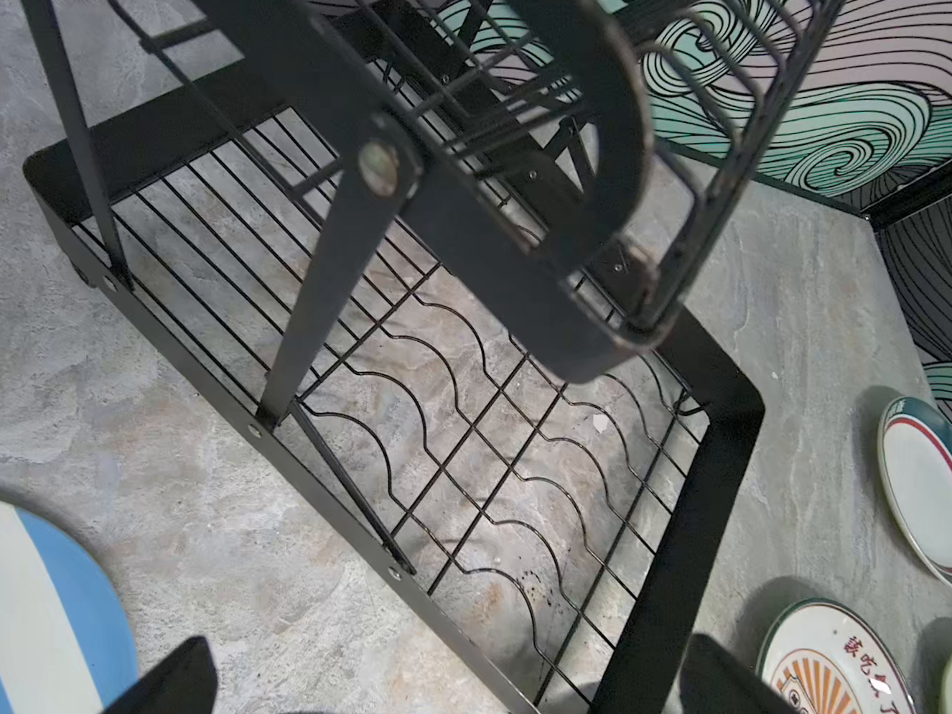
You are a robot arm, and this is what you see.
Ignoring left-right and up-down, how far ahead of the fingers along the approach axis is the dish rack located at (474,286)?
1.0 inches ahead.
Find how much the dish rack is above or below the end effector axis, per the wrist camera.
You need 2.4 inches up.
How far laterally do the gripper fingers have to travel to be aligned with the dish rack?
0.2 inches to the right, more or less.
